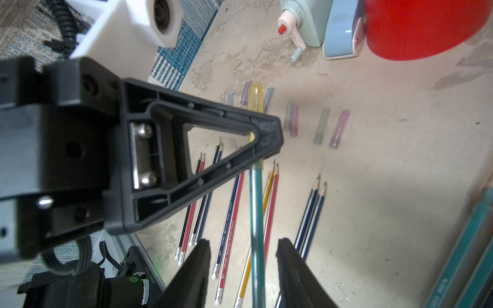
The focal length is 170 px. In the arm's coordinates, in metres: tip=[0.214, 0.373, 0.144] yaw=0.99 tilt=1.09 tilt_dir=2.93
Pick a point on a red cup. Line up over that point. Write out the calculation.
Red cup: at (416, 29)
Where the gripper would land: (311, 255)
Gap right in the image ≈ 0.151 m
Gap up in the image ≈ 0.190 m
Image right, in the arm's axes = (cos(yaw), sin(yaw)) = (cos(0.99), sin(0.99)) = (0.549, 0.836)
Image up, in the arm's axes = (-sin(yaw), cos(yaw)) = (-0.836, 0.549)
Move = gap right · image right + gap up · image up = 0.151 · (0.549, 0.836) + 0.190 · (-0.836, 0.549) = (-0.076, 0.231) m
New position = tip + move = (0.214, 0.373) + (-0.076, 0.231) = (0.138, 0.604) m
Length of the move = √((-0.076)² + 0.231²) = 0.243 m
Lined up already (within 0.02 m)? 0.243 ≥ 0.02, so no
